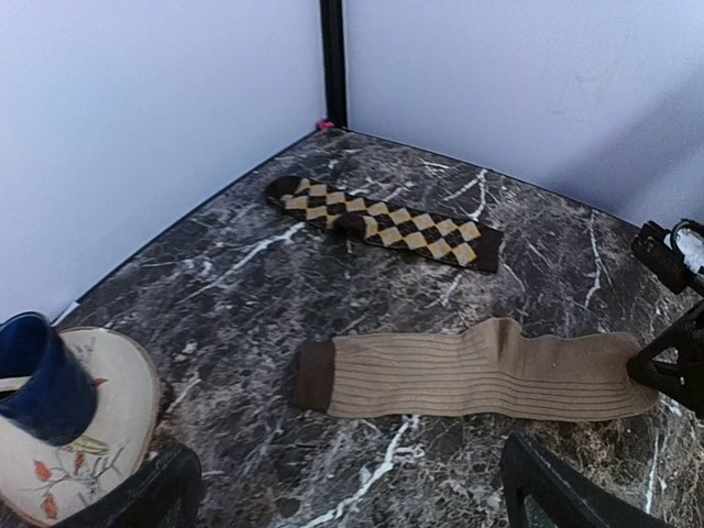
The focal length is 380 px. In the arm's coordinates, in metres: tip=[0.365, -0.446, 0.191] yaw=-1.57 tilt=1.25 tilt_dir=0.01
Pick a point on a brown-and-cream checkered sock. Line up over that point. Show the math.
Brown-and-cream checkered sock: pixel (463, 242)
Going straight down, the gripper lands: below the picture
Gap right in the picture ≈ 0.125 m
Gap up in the picture ≈ 0.282 m
Picture right, in the arm's axes = (cos(yaw), sin(yaw)) = (cos(-1.57), sin(-1.57)) = (0.001, -1.000)
Picture up, in the arm's axes = (-sin(yaw), cos(yaw)) = (1.000, 0.001)
Move = gap right × picture right + gap up × picture up = 0.125 × (0.001, -1.000) + 0.282 × (1.000, 0.001) = (0.282, -0.125) m
Goal = tip + move = (0.365, -0.446) + (0.282, -0.125) = (0.647, -0.571) m
Length of the move = √(0.282² + (-0.125)²) = 0.308 m
Lined up before moving (within 0.02 m)? 0.308 ≥ 0.02, so no
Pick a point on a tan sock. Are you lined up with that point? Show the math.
Tan sock: pixel (487, 369)
Going straight down, the gripper lands: below the picture
Gap right in the picture ≈ 0.111 m
Gap up in the picture ≈ 0.124 m
Picture right, in the arm's axes = (cos(yaw), sin(yaw)) = (cos(-1.57), sin(-1.57)) = (0.001, -1.000)
Picture up, in the arm's axes = (-sin(yaw), cos(yaw)) = (1.000, 0.001)
Move = gap right × picture right + gap up × picture up = 0.111 × (0.001, -1.000) + 0.124 × (1.000, 0.001) = (0.124, -0.111) m
Goal = tip + move = (0.365, -0.446) + (0.124, -0.111) = (0.489, -0.557) m
Length of the move = √(0.124² + (-0.111)²) = 0.166 m
Lined up (within 0.02 m)? 0.166 ≥ 0.02, so no
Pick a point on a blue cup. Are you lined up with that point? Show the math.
Blue cup: pixel (55, 406)
Going straight down, the gripper lands: below the picture
Gap right in the picture ≈ -0.227 m
Gap up in the picture ≈ 0.058 m
Picture right, in the arm's axes = (cos(yaw), sin(yaw)) = (cos(-1.57), sin(-1.57)) = (0.001, -1.000)
Picture up, in the arm's axes = (-sin(yaw), cos(yaw)) = (1.000, 0.001)
Move = gap right × picture right + gap up × picture up = -0.227 × (0.001, -1.000) + 0.058 × (1.000, 0.001) = (0.058, 0.227) m
Goal = tip + move = (0.365, -0.446) + (0.058, 0.227) = (0.423, -0.219) m
Length of the move = √(0.058² + 0.227²) = 0.234 m
Lined up (within 0.02 m)? 0.234 ≥ 0.02, so no
